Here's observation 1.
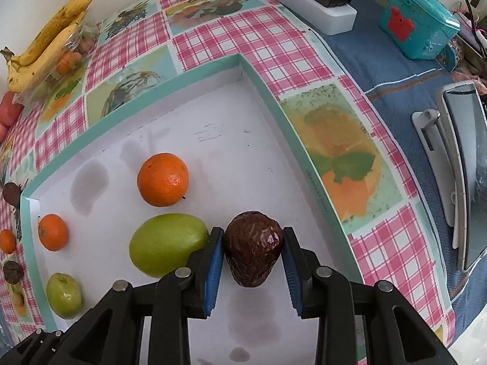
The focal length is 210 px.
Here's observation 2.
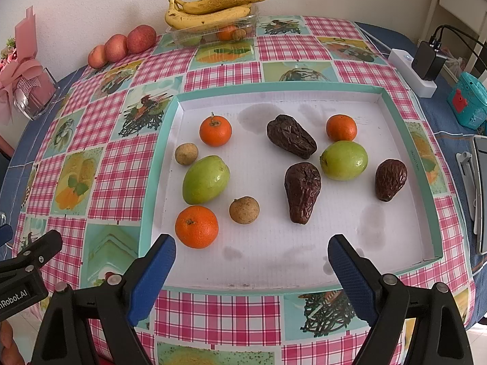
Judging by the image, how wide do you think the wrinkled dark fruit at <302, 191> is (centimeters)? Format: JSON {"answer_cm": 3.1}
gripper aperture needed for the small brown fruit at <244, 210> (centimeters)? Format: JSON {"answer_cm": 2.7}
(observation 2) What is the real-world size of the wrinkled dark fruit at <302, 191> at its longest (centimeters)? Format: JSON {"answer_cm": 5.1}
